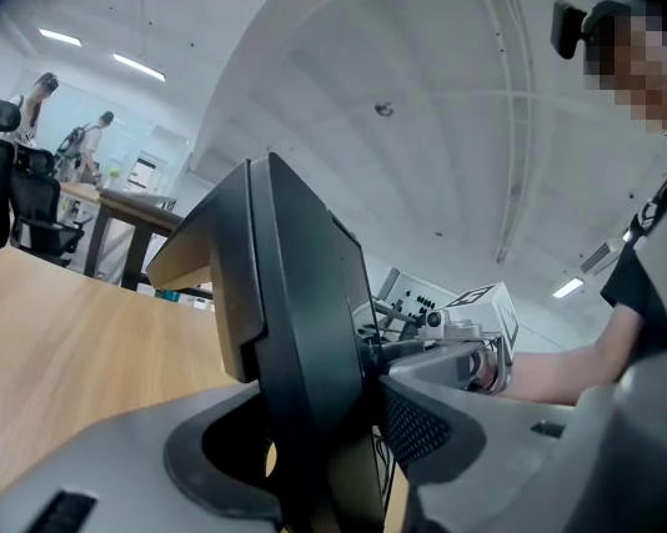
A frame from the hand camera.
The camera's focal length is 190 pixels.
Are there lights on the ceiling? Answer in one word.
Yes
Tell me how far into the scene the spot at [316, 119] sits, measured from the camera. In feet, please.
around 10.2 ft
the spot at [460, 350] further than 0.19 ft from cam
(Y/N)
Y
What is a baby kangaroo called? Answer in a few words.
A joey
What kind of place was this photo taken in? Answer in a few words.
An indoor office or lab
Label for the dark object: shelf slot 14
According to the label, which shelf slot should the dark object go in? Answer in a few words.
Slot 14
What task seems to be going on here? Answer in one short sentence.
A gripper is holding a dark, flat-sided object above a table.
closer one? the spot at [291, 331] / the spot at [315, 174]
the spot at [291, 331]
